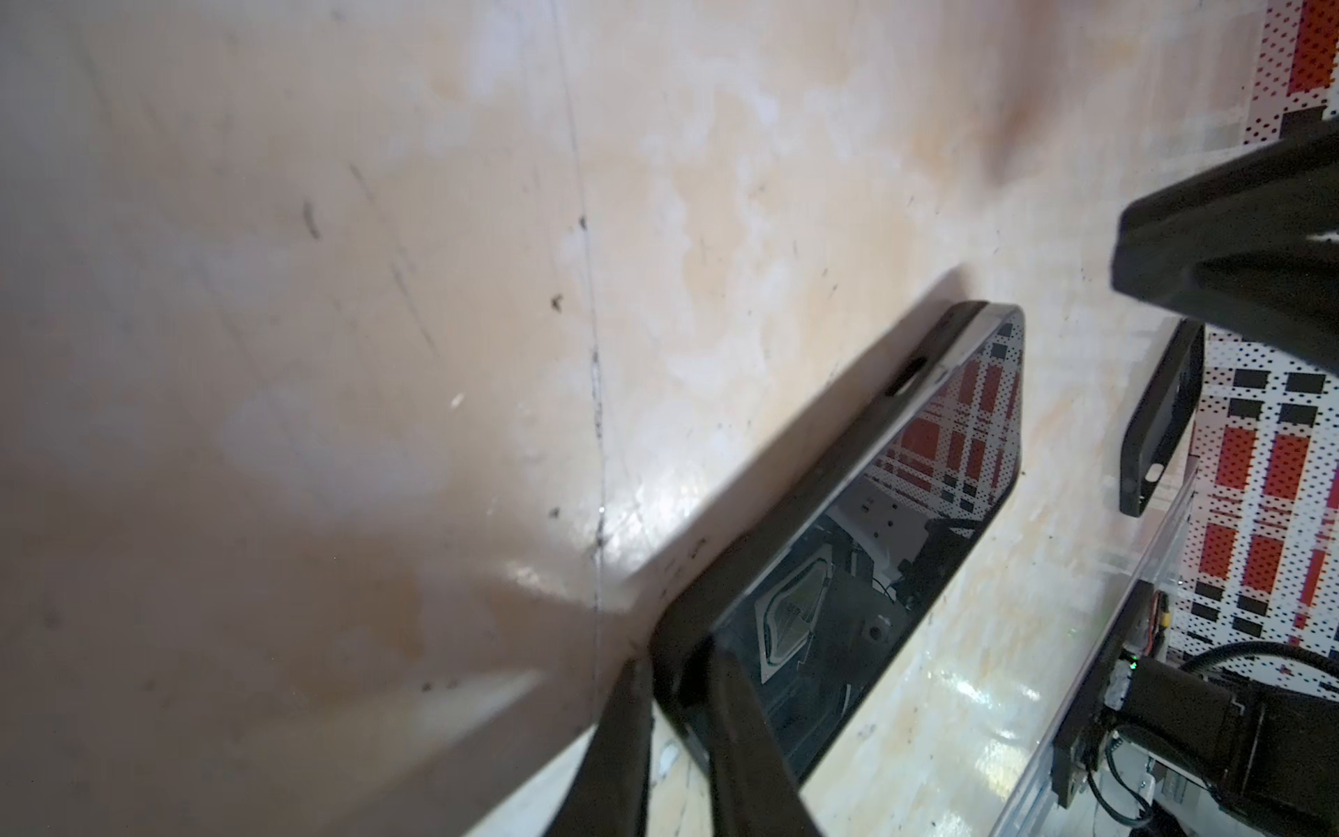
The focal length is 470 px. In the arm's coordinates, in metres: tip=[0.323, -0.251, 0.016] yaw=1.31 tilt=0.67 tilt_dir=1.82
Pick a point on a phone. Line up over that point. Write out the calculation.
Phone: pixel (820, 591)
Going straight down, the gripper lands at: (675, 685)
Error right in the picture ≈ 0.039 m
Error up in the picture ≈ 0.007 m
Picture right, in the arm's axes = (cos(yaw), sin(yaw)) = (cos(1.31), sin(1.31)) = (0.258, 0.966)
Picture up, in the arm's axes = (-sin(yaw), cos(yaw)) = (-0.966, 0.258)
Move = error right × picture right + error up × picture up = 0.039 × (0.258, 0.966) + 0.007 × (-0.966, 0.258) = (0.003, 0.039) m
Target = tip + move = (0.323, -0.251) + (0.003, 0.039) = (0.326, -0.212) m
Distance to move = √(0.003² + 0.039²) = 0.039 m
Lined up to begin with (within 0.02 m)? 0.039 ≥ 0.02, so no
